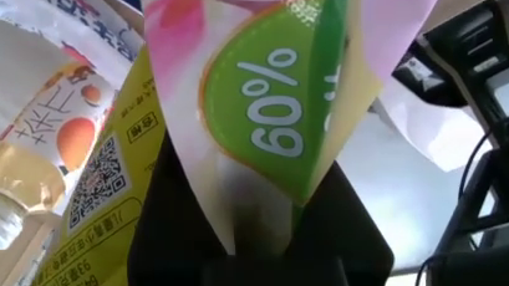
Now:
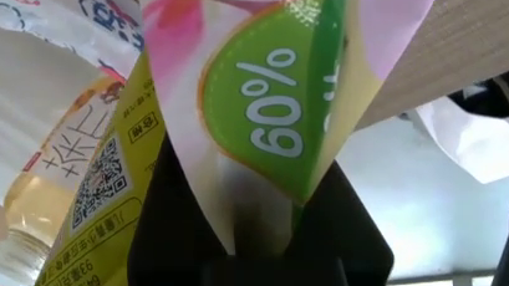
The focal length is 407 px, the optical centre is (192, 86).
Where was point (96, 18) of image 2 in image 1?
[59, 5]
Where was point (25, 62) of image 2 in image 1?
[1, 52]
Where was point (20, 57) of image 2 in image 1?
out of view
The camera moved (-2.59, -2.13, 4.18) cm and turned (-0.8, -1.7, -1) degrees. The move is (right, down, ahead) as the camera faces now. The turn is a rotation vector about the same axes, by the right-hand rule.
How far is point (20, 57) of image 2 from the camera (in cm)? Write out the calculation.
Match in image 1: out of view, so can't triangulate
Estimated depth ≈ 35.4 cm
